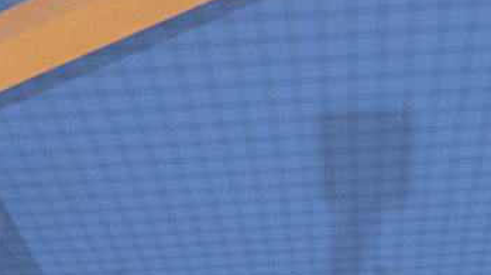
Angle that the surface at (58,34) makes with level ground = 0 degrees
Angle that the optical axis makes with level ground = 41 degrees
